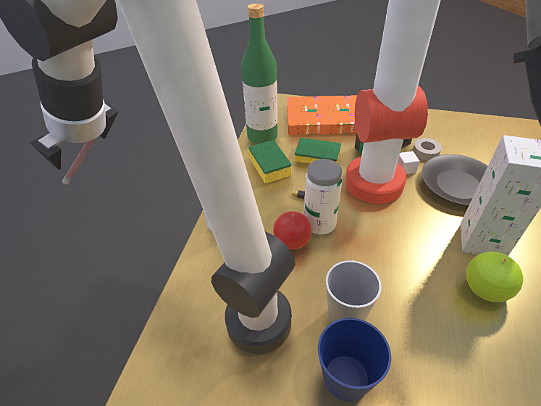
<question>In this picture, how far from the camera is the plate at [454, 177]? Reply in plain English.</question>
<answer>836 mm or so.</answer>
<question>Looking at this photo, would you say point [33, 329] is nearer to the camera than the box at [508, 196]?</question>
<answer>No</answer>
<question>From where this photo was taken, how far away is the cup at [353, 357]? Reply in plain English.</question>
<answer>Roughly 570 mm.</answer>
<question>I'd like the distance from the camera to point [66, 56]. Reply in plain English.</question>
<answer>421 mm or so.</answer>
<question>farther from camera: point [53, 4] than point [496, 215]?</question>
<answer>No</answer>
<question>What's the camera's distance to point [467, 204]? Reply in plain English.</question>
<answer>Roughly 757 mm.</answer>
